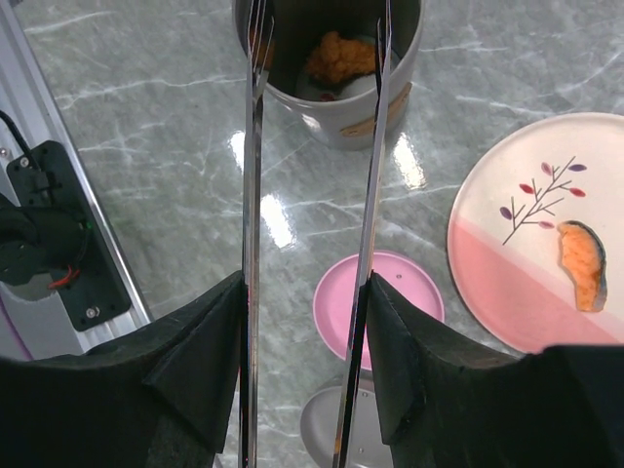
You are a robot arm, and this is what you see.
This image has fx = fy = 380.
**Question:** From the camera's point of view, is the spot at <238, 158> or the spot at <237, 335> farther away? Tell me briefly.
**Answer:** That would be the spot at <238, 158>.

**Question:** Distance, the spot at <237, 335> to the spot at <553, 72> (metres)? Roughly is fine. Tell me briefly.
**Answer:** 0.35 m or so.

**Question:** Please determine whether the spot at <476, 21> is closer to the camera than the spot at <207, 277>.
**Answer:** Yes.

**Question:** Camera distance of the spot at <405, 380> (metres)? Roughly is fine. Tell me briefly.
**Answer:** 0.08 m.

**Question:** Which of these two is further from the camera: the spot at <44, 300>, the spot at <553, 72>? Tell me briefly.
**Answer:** It would be the spot at <44, 300>.

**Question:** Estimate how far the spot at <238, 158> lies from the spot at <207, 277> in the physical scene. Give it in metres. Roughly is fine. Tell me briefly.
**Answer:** Looks like 0.12 m.

